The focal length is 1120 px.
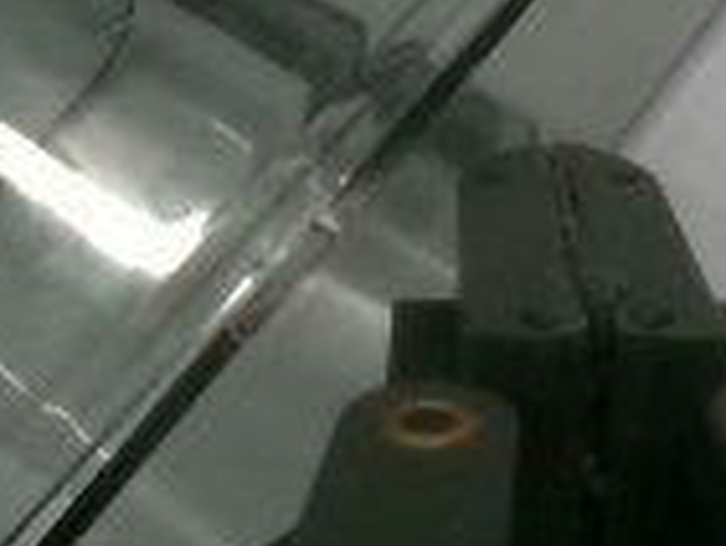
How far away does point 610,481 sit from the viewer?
7.7cm

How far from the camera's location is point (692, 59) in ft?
0.475

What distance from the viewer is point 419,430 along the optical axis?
0.240 ft

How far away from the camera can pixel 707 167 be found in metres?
0.138

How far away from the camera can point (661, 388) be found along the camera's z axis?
0.247 ft

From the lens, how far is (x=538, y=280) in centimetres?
8.2

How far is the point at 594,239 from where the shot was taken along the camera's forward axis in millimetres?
87

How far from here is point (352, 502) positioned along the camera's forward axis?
0.065m

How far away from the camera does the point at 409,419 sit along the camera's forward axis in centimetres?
7.3

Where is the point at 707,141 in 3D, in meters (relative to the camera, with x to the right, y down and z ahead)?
(0.044, -0.017, 0.139)
